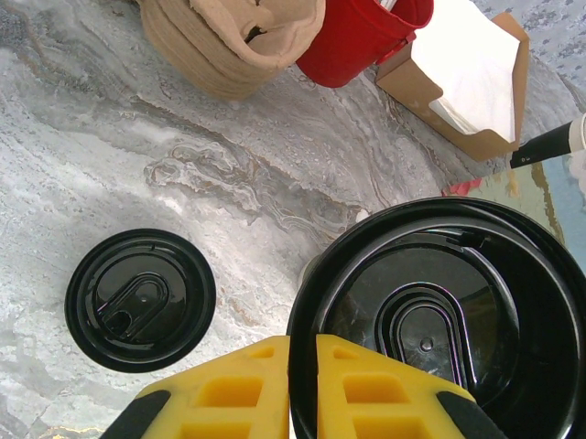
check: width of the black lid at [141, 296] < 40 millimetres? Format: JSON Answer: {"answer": false}
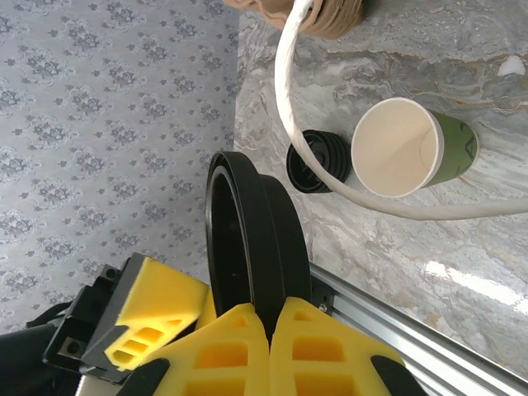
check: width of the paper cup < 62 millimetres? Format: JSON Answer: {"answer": false}
